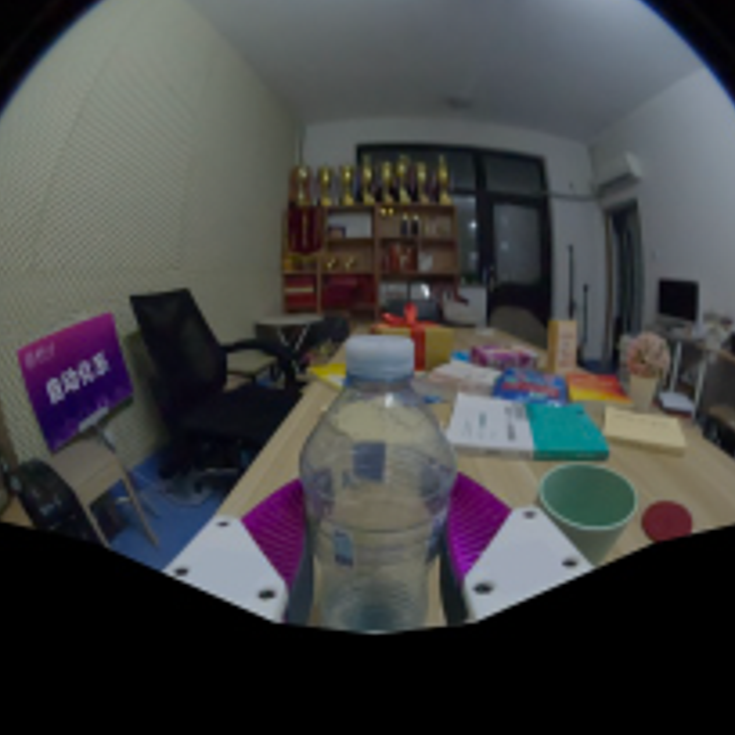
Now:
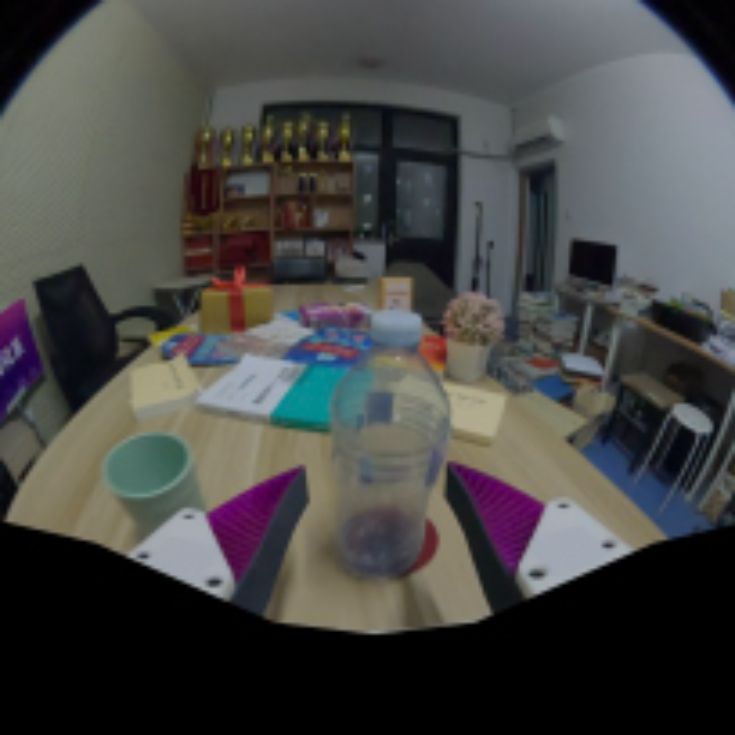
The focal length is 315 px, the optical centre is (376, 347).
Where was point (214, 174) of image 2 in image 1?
[315, 213]
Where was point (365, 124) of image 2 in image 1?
[459, 166]
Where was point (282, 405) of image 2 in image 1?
[537, 440]
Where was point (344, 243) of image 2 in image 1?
[448, 287]
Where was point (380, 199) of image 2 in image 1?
[478, 244]
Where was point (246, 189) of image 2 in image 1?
[348, 229]
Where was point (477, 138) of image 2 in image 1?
[563, 180]
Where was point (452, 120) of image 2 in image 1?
[538, 162]
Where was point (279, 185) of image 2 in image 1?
[382, 227]
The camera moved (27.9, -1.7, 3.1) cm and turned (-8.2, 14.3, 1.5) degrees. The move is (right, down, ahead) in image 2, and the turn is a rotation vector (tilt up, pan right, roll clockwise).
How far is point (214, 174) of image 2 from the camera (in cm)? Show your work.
Match in image 1: (315, 213)
Lens distortion: too large to triangulate
Estimated depth: about 266.0 cm
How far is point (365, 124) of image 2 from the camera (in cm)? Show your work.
Match in image 1: (459, 166)
Lens distortion: too large to triangulate
Estimated depth: about 302.0 cm
